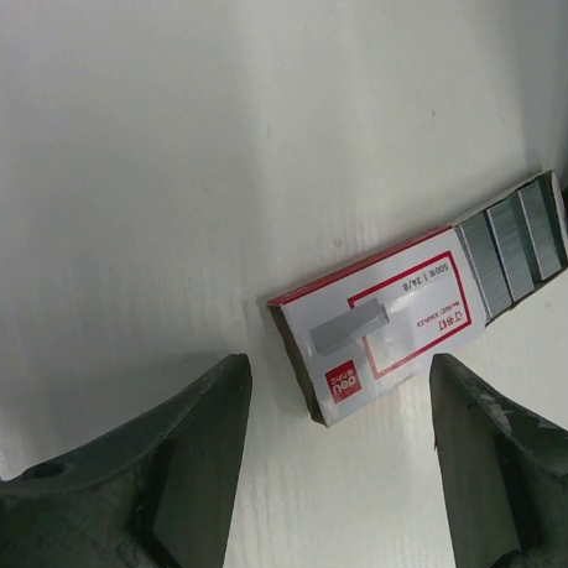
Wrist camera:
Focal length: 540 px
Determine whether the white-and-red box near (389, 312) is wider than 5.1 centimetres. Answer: No
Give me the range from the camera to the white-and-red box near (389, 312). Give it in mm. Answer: Somewhere near 167 millimetres.
